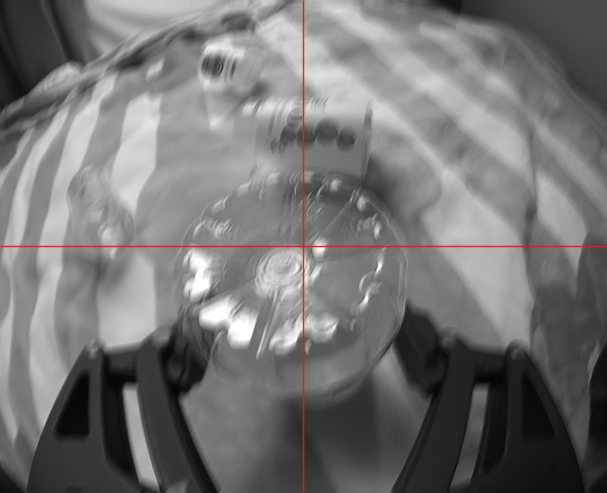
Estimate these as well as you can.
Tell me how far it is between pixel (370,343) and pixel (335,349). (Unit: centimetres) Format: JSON {"result_cm": 1.1}
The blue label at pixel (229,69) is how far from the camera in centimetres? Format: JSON {"result_cm": 26.8}
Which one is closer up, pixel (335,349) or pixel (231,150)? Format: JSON {"result": "pixel (335,349)"}
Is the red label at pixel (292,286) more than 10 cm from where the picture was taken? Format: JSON {"result": false}
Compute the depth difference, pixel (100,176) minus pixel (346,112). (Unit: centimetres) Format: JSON {"result_cm": 2.7}
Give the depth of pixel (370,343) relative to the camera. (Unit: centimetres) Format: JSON {"result_cm": 7.2}
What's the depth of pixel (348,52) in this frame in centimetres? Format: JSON {"result_cm": 31.9}
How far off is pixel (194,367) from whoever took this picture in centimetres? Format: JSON {"result_cm": 7.4}
